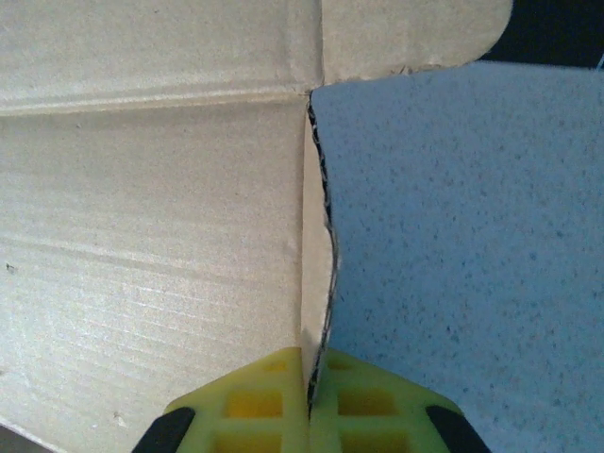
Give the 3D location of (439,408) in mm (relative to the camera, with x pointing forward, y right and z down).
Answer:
(66, 24, 32)

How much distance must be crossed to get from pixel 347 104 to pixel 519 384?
27.5cm

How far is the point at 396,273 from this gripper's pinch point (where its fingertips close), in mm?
180

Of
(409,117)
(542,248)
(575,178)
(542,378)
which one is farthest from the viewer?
(409,117)

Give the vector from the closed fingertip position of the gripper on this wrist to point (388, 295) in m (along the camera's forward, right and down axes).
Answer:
(0.160, 0.057, 0.010)

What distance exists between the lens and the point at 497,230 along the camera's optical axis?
26.3 cm

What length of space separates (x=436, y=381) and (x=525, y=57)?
0.308 metres

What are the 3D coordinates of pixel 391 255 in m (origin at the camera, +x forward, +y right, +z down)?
(0.269, 0.064, 0.018)

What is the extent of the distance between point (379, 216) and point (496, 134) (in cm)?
12.7

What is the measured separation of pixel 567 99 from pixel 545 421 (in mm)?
264

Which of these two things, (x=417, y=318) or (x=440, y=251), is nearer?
(x=417, y=318)

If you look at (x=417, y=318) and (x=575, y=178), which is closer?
(x=417, y=318)

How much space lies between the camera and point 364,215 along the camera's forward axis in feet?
0.956

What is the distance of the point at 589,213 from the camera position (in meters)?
0.257

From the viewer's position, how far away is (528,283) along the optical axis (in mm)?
240

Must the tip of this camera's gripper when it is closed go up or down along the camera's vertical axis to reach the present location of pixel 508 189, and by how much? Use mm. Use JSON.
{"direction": "up", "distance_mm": 66}

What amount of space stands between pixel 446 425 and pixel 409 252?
21.4 cm

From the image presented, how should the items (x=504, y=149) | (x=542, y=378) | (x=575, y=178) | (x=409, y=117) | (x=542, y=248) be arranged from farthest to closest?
(x=409, y=117)
(x=504, y=149)
(x=575, y=178)
(x=542, y=248)
(x=542, y=378)

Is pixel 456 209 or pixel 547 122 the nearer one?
pixel 456 209

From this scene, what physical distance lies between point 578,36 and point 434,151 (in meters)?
0.159

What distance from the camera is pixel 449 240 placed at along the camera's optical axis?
10.48 inches

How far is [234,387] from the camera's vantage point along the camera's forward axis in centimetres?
7.2

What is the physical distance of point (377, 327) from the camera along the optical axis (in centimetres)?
24.3

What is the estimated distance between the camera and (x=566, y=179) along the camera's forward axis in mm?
274

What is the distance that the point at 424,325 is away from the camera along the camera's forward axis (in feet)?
0.783

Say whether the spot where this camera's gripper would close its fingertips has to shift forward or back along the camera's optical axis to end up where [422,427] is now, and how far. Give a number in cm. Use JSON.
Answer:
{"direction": "back", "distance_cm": 3.4}

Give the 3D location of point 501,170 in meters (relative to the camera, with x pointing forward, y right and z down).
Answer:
(0.290, 0.157, -0.047)
